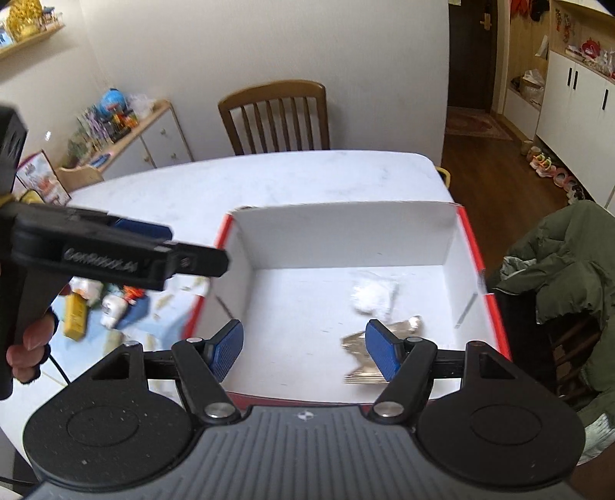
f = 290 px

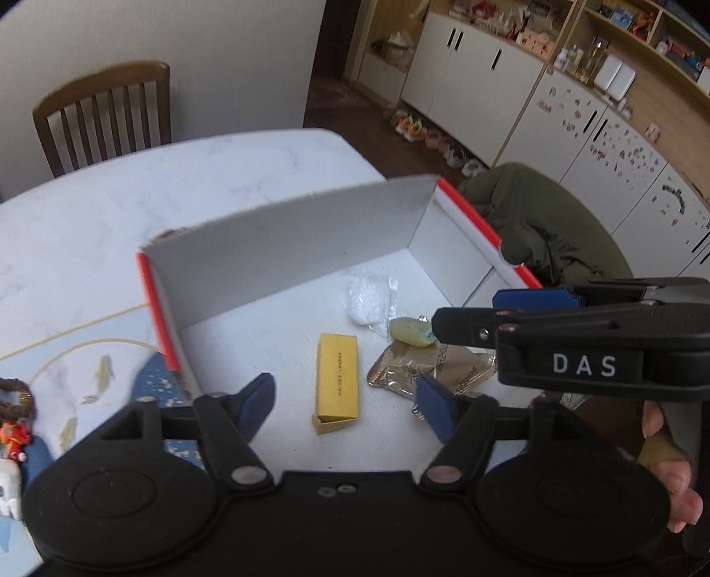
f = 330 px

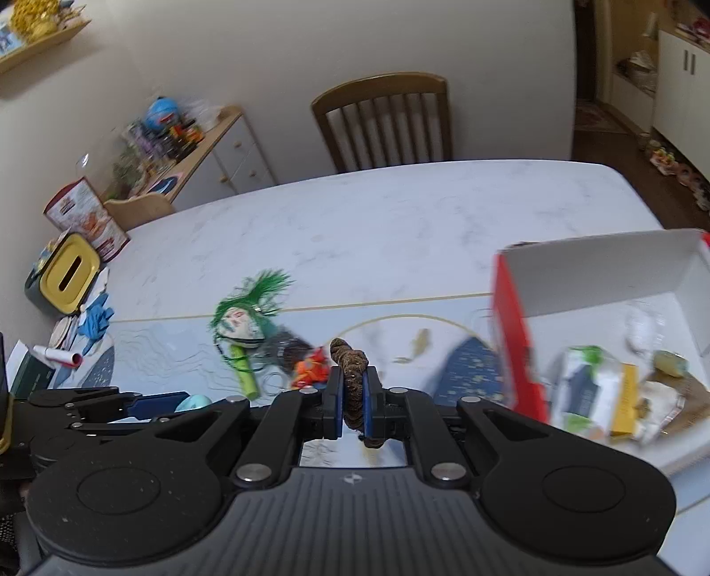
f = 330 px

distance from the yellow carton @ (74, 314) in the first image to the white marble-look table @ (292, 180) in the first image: 478 mm
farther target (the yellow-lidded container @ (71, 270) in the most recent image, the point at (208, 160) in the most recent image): the point at (208, 160) in the most recent image
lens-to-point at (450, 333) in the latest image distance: 347 mm
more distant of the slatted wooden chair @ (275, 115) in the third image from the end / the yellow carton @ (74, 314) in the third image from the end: the slatted wooden chair
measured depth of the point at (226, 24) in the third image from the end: 866 mm
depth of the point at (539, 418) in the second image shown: 79 mm
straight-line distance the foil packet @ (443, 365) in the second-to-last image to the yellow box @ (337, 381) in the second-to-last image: 85 mm
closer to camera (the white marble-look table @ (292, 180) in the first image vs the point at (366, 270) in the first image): the point at (366, 270) in the first image
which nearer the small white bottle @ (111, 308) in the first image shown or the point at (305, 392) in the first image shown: the point at (305, 392) in the first image shown
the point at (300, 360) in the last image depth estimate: 358 mm
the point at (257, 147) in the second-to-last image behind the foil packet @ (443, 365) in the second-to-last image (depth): 204 mm
